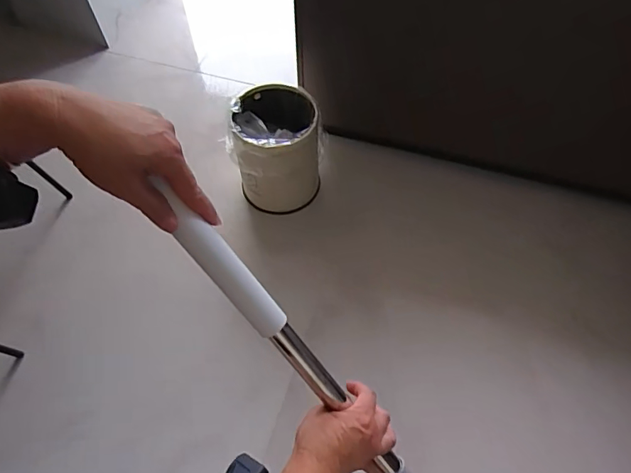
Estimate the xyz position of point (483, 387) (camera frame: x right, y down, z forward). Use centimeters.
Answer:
(51.8, 46.9, 150.9)

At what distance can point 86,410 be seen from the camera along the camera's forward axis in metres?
1.35

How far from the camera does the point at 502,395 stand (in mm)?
1489

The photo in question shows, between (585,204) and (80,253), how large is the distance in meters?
1.53

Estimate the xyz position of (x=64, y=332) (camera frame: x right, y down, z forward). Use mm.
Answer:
(-734, 280, 1427)

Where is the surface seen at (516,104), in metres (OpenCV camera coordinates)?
(0.557, -0.366, 1.353)

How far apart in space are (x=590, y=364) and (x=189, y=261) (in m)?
1.24

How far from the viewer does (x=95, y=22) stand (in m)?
1.80

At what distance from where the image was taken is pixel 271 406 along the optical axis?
1.39m

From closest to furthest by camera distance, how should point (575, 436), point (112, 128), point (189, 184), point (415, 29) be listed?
point (112, 128), point (189, 184), point (415, 29), point (575, 436)

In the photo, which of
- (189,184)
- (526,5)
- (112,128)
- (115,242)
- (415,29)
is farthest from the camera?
(115,242)

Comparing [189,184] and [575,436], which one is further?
[575,436]

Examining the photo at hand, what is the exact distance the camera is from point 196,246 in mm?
428

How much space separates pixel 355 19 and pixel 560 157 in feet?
2.31

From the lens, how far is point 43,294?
4.735 feet

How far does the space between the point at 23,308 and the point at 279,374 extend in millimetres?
766

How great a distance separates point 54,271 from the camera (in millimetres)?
1475

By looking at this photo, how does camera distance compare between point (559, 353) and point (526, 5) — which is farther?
point (559, 353)

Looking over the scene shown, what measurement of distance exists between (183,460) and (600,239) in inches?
51.90

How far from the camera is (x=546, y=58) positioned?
3.947 feet

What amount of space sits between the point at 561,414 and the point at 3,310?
1634mm

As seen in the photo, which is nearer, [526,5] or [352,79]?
[526,5]

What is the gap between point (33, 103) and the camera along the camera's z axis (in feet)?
1.04
